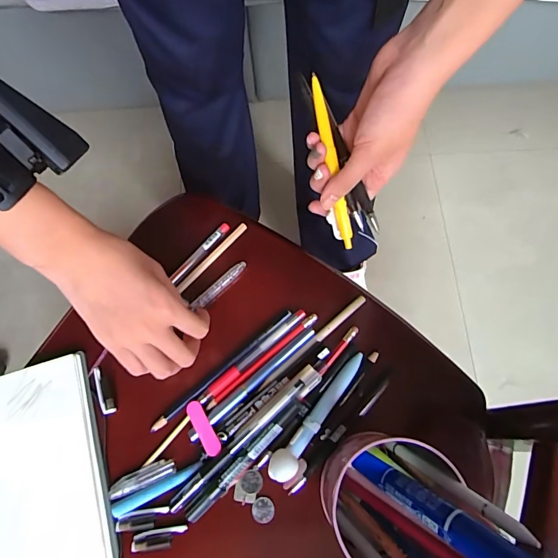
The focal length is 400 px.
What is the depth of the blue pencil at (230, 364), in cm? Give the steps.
Edges: (152, 432), (293, 315)
Actual size across the line of sight ≈ 16.7 cm
Apparent size = sqrt((293 - 152)^2 + (432 - 315)^2) = 183 px
Distance from the camera = focal length * actual size / apparent size = 400 * 16.7 / 183 = 36.5 cm
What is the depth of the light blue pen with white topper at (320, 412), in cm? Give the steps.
Edges: (358, 352), (279, 483)
Actual size across the line of sight ≈ 13.1 cm
Apparent size = sqrt((358 - 279)^2 + (483 - 352)^2) = 153 px
Distance from the camera = focal length * actual size / apparent size = 400 * 13.1 / 153 = 34.2 cm
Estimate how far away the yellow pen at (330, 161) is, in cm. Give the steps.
Edges: (313, 73), (348, 249)
Actual size across the line of sight ≈ 14.6 cm
Apparent size = sqrt((348 - 313)^2 + (249 - 73)^2) = 179 px
Distance from the camera = focal length * actual size / apparent size = 400 * 14.6 / 179 = 32.6 cm
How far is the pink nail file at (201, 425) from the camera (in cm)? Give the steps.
Edges: (190, 402), (217, 455)
Actual size across the line of sight ≈ 5.1 cm
Apparent size = sqrt((217 - 190)^2 + (455 - 402)^2) = 59 px
Distance from the camera = focal length * actual size / apparent size = 400 * 5.1 / 59 = 34.6 cm
